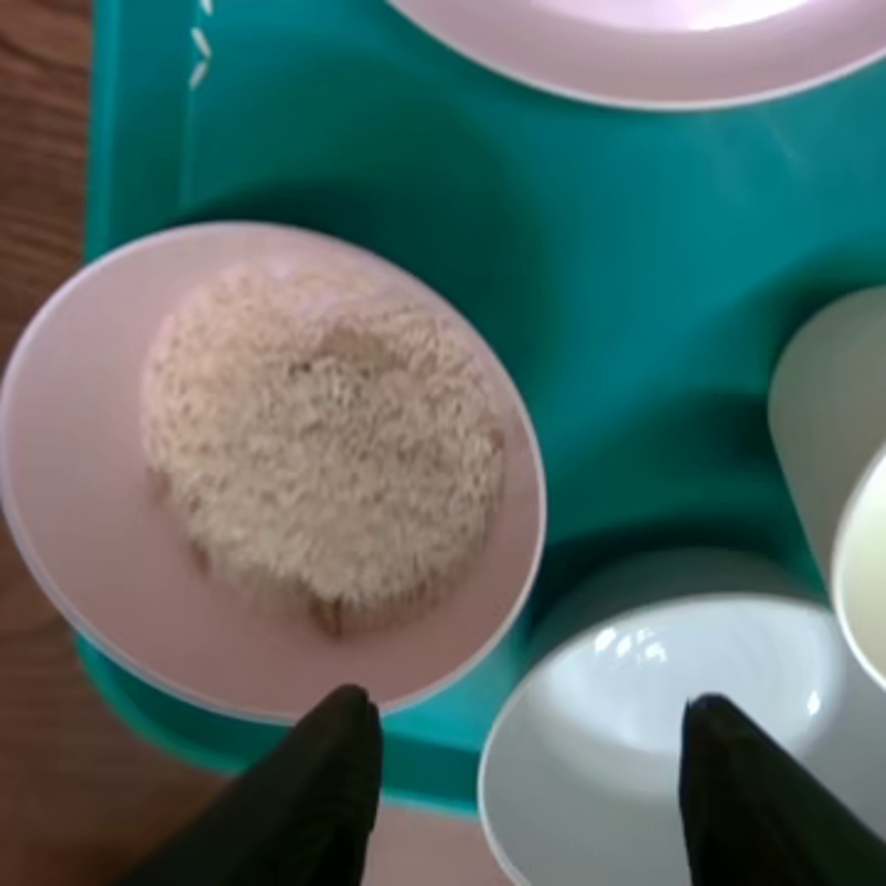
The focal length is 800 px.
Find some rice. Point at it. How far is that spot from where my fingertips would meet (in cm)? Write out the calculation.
Where the fingertips would meet: pixel (526, 729), depth: about 9.5 cm
Rice: pixel (321, 419), depth: about 20.0 cm
Forward = object depth - fingertip depth = 20.0 - 9.5 = 10.5 cm
Right of the fingertips: about -5.2 cm
Down from the fingertips: about -4.0 cm
Straight-line distance = sqrt(forward^2 + right^2 + down^2) = sqrt(10.5^2 + (-5.2)^2 + (-4.0)^2) = 12.4 cm
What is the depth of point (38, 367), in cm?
16.5
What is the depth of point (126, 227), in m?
0.192
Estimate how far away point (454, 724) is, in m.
0.257
